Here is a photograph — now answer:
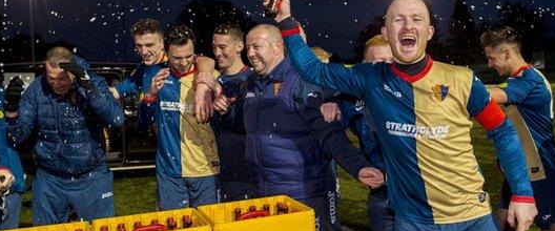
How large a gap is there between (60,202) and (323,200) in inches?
97.0

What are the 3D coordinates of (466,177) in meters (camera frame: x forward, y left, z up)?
(3.03, -1.14, -0.38)

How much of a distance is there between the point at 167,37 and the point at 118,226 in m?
2.54

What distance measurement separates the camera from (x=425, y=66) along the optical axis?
3049mm

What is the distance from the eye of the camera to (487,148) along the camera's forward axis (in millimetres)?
14056

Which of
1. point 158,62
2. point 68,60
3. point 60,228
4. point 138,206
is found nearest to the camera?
point 60,228

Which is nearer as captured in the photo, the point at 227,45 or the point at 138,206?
the point at 227,45

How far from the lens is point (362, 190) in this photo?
9339 mm

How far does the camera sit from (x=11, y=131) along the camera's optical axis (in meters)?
4.50

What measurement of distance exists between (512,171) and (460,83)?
23.5 inches

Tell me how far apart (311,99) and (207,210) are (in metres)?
1.44

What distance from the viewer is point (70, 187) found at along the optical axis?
4655mm

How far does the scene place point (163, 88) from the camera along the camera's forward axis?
16.5ft

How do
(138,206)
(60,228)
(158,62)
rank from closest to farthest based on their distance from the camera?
1. (60,228)
2. (158,62)
3. (138,206)

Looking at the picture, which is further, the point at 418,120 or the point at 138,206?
the point at 138,206

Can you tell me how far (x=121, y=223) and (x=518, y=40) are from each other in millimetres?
3823

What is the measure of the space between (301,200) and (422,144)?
4.19ft

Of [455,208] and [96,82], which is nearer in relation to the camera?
[455,208]

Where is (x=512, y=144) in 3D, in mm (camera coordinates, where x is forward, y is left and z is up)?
(2959, -1377, -169)

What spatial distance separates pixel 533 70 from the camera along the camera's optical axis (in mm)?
4403

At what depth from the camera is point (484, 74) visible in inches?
2697

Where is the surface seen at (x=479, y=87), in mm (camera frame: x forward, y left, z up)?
(2946, -1181, 163)

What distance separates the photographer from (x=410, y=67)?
10.1 feet
